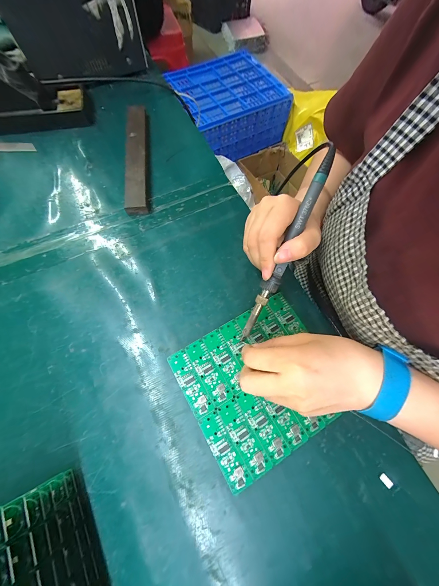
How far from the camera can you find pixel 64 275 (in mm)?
275

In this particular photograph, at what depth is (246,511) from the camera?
0.202m

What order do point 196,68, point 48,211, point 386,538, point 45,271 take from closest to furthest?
point 386,538 < point 45,271 < point 48,211 < point 196,68

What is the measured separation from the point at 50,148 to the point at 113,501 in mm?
469

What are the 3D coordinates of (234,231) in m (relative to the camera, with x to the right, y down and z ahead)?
(0.022, -0.087, 0.308)

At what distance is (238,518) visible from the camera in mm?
200

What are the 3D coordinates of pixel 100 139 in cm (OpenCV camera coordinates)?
(-19.5, -25.1, 36.0)

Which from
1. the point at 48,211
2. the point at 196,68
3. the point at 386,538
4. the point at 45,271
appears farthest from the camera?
the point at 196,68

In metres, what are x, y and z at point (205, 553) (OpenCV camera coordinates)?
(-0.012, 0.226, 0.191)

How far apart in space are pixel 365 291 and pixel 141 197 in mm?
290

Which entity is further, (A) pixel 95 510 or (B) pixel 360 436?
(B) pixel 360 436

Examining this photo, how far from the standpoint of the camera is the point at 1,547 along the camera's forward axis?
138 millimetres

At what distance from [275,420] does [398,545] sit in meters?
0.146

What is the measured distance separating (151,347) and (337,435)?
0.709 ft

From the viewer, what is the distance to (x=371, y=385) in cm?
17.4

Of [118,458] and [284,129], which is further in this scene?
[284,129]

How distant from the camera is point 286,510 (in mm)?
205

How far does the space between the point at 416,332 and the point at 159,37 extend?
148.0cm

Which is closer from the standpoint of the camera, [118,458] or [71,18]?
[118,458]

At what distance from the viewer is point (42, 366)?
0.240 metres

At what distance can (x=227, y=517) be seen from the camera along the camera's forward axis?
0.656ft

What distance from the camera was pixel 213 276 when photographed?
11.20 inches

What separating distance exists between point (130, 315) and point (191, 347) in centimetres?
8.5
